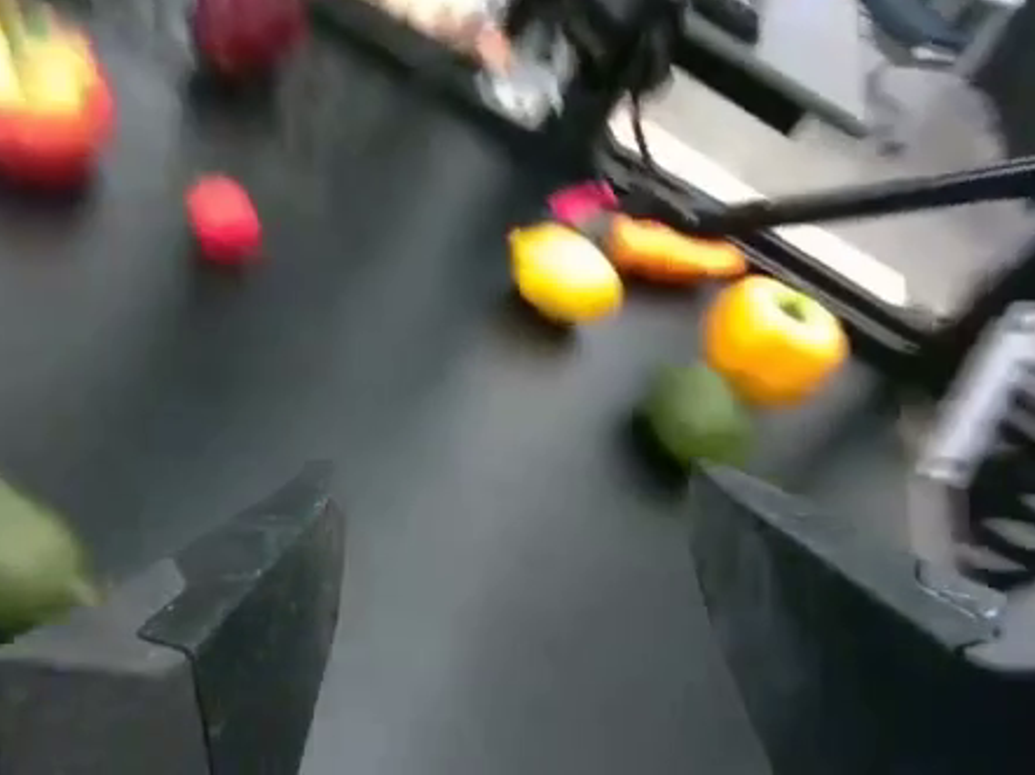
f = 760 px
Let's figure out how wide the lemon @ (567, 279) is.
A) 19 millimeters
B) 35 millimeters
C) 64 millimeters
D) 117 millimeters
-> C
I'd like the distance from the camera to the lemon @ (567, 279).
A) 482 millimeters
B) 931 millimeters
-> A
